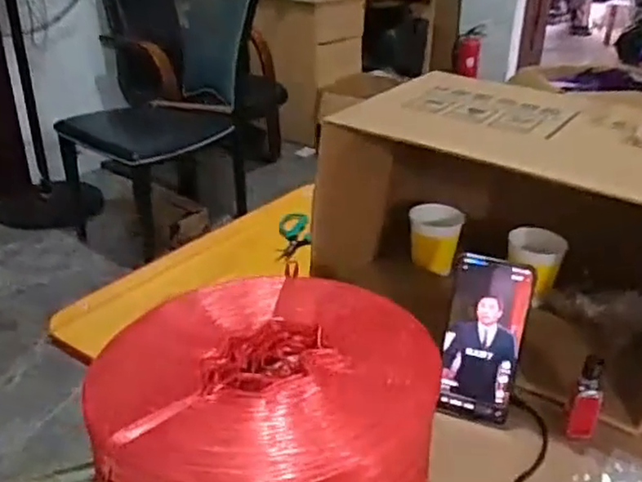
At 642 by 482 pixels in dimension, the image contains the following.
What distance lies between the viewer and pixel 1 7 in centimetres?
243.2

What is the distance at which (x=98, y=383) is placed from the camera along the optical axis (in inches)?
19.74

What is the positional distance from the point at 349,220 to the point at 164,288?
0.949ft

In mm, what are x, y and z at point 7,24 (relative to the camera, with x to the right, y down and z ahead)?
(-1192, -826, 2475)

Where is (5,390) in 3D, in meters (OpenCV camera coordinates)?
(-0.833, 0.393, 1.716)

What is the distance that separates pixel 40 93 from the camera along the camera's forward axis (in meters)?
2.641

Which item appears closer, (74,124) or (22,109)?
(74,124)

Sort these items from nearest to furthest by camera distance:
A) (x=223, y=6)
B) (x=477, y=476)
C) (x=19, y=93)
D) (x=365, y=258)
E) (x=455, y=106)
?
(x=477, y=476) → (x=455, y=106) → (x=365, y=258) → (x=223, y=6) → (x=19, y=93)

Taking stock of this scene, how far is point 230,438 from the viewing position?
0.486 metres

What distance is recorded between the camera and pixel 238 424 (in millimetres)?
493

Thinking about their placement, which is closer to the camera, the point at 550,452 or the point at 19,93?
the point at 550,452

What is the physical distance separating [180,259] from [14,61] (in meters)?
2.027

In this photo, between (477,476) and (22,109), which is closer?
(477,476)

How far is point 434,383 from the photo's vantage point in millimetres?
531

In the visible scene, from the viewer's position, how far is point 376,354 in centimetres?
54.9

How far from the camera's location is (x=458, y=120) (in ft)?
2.354

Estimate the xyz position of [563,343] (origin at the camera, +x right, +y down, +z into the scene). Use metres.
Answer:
(0.278, 0.118, 0.747)

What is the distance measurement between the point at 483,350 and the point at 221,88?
6.552 ft

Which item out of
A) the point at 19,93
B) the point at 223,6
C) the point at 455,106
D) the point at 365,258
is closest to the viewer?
the point at 455,106

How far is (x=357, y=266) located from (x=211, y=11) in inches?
70.86

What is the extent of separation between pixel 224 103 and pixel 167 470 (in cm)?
216.5

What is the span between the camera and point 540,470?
0.595 metres

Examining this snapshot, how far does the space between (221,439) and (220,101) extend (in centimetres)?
217.0
